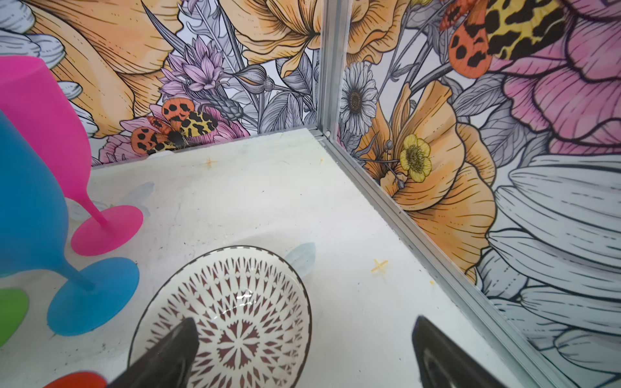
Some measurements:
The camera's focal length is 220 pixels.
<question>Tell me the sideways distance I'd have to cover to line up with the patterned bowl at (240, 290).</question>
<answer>0.055 m to the left</answer>
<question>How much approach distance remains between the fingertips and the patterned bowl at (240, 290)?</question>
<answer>0.082 m</answer>
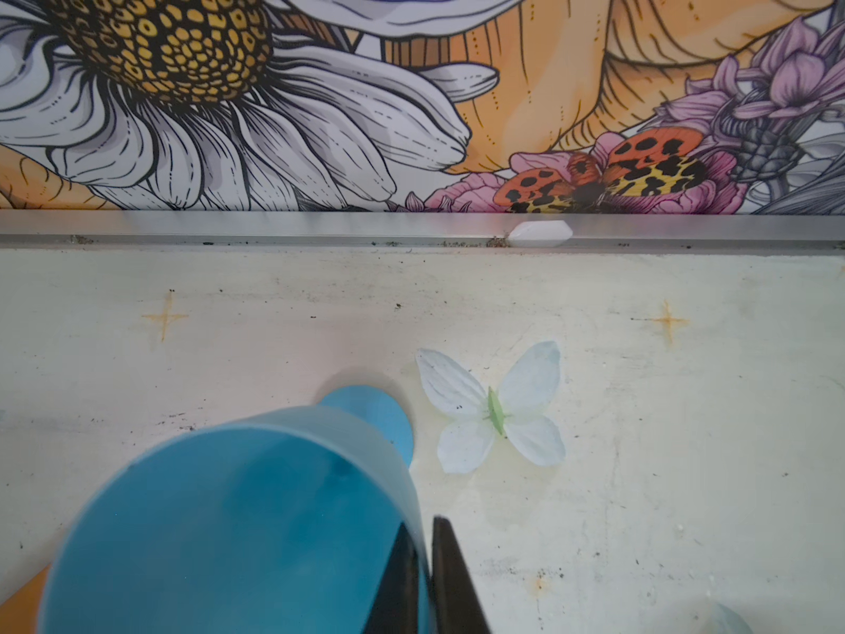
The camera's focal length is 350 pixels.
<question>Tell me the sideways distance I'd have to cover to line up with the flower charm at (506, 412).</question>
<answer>0.061 m to the right</answer>
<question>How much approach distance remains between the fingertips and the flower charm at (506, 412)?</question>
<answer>0.139 m</answer>
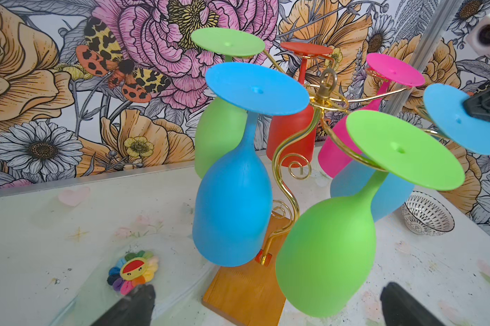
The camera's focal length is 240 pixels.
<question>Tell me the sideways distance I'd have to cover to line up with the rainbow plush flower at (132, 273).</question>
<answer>0.208 m to the left</answer>
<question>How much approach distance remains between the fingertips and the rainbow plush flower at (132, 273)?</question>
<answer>0.202 m</answer>
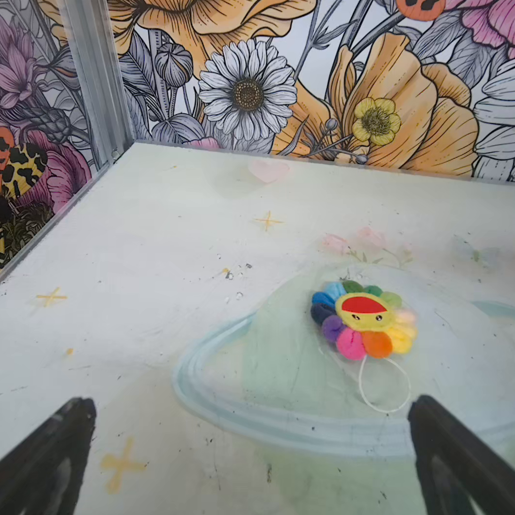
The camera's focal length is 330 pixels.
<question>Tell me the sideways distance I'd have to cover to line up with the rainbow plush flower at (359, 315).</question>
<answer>0.076 m to the right</answer>
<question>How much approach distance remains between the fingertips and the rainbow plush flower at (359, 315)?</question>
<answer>0.115 m</answer>
